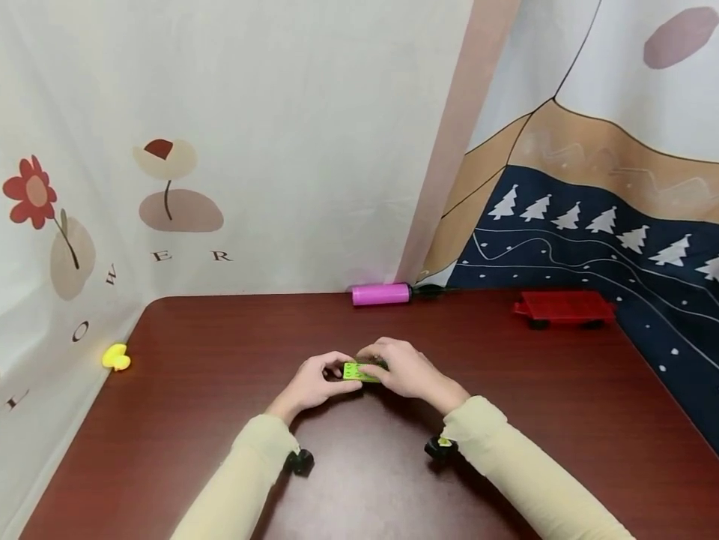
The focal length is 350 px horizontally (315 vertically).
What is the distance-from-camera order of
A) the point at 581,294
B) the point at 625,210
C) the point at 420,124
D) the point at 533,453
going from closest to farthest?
the point at 533,453
the point at 420,124
the point at 625,210
the point at 581,294

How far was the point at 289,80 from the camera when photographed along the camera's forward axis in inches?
17.75

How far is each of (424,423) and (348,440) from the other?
13.1 cm

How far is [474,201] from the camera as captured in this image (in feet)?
2.07

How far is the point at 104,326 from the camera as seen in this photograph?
602 millimetres

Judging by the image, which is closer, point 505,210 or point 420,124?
point 420,124

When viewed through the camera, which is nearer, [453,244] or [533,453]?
[533,453]

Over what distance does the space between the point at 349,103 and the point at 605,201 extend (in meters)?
0.47

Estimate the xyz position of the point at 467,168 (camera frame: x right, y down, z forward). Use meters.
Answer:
(0.172, -0.180, 0.578)

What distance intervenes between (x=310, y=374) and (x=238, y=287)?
30.7 centimetres

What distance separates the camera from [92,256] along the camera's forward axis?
560 mm

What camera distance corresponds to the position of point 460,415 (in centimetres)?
46.9

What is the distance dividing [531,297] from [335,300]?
1.324 feet

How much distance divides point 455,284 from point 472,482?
41.1cm

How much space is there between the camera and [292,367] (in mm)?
656

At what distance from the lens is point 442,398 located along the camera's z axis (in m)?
0.50

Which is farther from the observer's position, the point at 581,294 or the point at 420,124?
the point at 581,294

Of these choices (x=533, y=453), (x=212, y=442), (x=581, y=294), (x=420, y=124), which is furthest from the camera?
(x=581, y=294)

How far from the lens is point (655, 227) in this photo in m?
0.59

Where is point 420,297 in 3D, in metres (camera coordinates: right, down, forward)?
(0.132, 0.067, 0.784)

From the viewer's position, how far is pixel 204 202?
591mm

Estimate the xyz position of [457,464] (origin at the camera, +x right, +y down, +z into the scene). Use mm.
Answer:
(145, 321, 538)

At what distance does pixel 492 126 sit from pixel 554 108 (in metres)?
0.08
